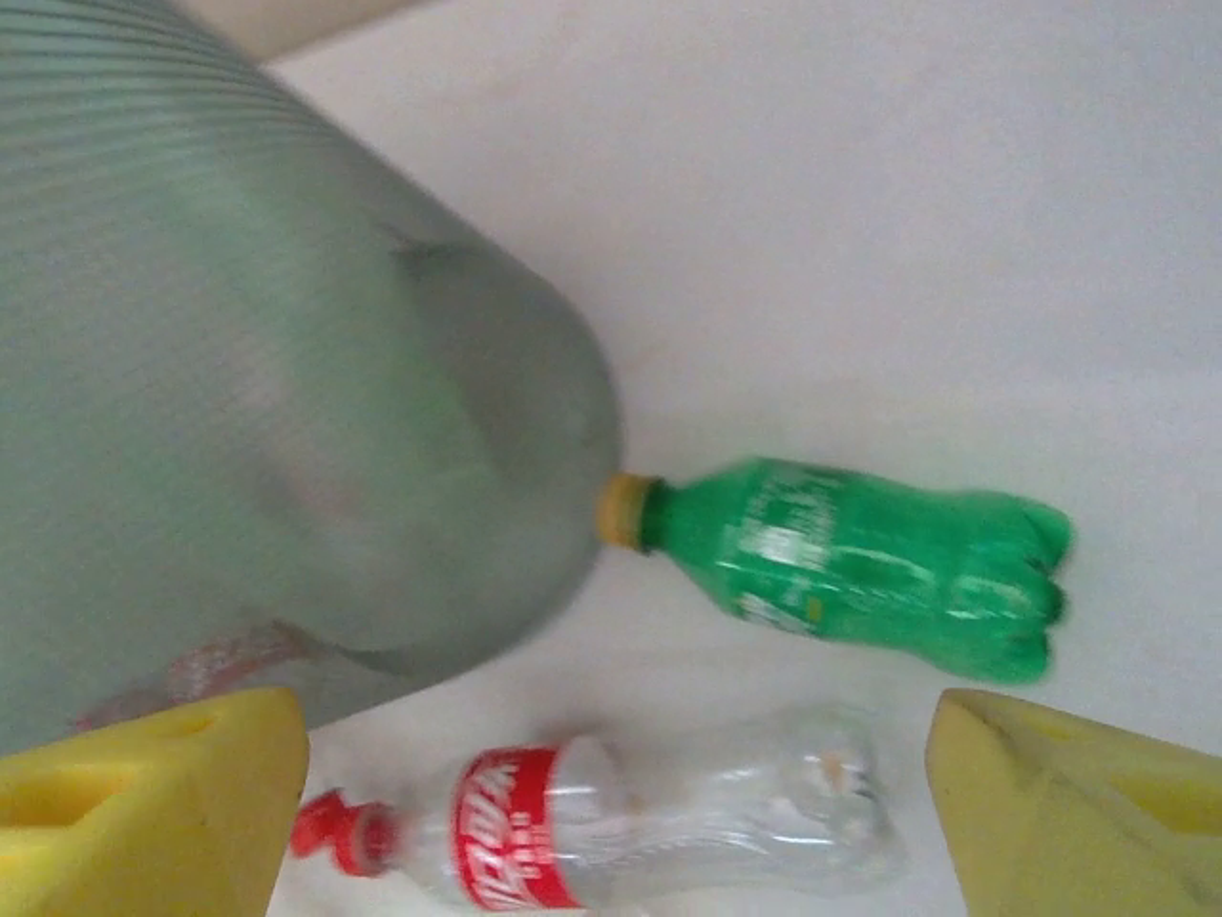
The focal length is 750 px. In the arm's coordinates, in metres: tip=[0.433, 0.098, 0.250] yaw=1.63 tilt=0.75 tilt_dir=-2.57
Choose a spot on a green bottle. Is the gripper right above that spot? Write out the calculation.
Green bottle: pixel (869, 564)
Where the gripper would land: (834, 642)
Error right in the image ≈ 0.014 m
Error up in the image ≈ 0.025 m
Image right, in the arm's axes = (cos(yaw), sin(yaw)) = (cos(1.63), sin(1.63)) = (-0.059, 0.998)
Image up, in the arm's axes = (-sin(yaw), cos(yaw)) = (-0.998, -0.059)
Move = error right * image right + error up * image up = 0.014 * (-0.059, 0.998) + 0.025 * (-0.998, -0.059) = (-0.026, 0.012) m
Target = tip + move = (0.433, 0.098) + (-0.026, 0.012) = (0.407, 0.110) m
Length of the move = sqrt((-0.026)^2 + 0.012^2) = 0.029 m
Lined up (within 0.02 m)? 0.029 >= 0.02, so no
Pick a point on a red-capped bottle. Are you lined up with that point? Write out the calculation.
Red-capped bottle: pixel (632, 822)
Where the gripper would land: (834, 642)
Error right in the image ≈ -0.079 m
Error up in the image ≈ -0.070 m
Image right, in the arm's axes = (cos(yaw), sin(yaw)) = (cos(1.63), sin(1.63)) = (-0.059, 0.998)
Image up, in the arm's axes = (-sin(yaw), cos(yaw)) = (-0.998, -0.059)
Move = error right * image right + error up * image up = -0.079 * (-0.059, 0.998) + (-0.070) * (-0.998, -0.059) = (0.075, -0.075) m
Target = tip + move = (0.433, 0.098) + (0.075, -0.075) = (0.508, 0.023) m
Length of the move = sqrt(0.075^2 + (-0.075)^2) = 0.106 m
Lined up (within 0.02 m)? 0.106 >= 0.02, so no
